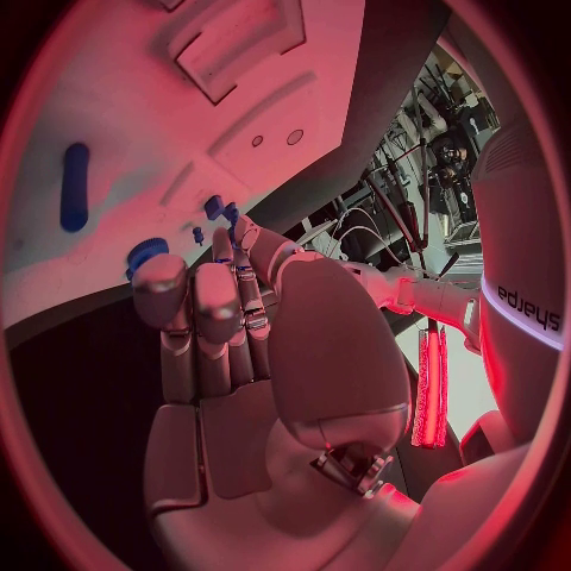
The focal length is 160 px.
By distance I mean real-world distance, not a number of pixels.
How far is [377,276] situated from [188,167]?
38.4 centimetres

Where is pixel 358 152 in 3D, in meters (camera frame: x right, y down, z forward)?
(0.182, -0.249, 0.302)

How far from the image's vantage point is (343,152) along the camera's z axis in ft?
0.885

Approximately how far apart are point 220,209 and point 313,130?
5.68 inches

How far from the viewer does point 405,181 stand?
107.0 centimetres

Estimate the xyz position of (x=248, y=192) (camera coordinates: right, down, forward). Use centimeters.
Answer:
(-5.1, -11.4, 22.6)

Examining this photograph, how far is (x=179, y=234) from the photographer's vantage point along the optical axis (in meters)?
0.204

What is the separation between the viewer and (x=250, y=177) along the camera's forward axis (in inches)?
7.65

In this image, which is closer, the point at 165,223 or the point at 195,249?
the point at 165,223

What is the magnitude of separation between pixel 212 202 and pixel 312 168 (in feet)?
0.661

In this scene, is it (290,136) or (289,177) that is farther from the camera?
(289,177)

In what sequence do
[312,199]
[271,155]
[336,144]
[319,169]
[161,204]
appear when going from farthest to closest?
[312,199], [319,169], [336,144], [271,155], [161,204]

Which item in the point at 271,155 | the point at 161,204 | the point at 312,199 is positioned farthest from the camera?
the point at 312,199

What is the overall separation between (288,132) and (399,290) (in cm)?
43.1

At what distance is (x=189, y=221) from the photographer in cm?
19.4

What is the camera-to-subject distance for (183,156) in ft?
0.347

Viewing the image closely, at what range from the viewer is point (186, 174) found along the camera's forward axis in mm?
124

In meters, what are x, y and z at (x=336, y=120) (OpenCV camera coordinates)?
(0.074, -0.179, 0.166)

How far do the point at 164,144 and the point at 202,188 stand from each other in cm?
7.3

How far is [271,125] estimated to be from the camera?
12.8cm

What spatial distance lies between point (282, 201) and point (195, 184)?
9.49 inches

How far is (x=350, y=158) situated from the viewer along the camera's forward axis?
31.6 centimetres

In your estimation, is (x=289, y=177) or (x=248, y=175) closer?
(x=248, y=175)
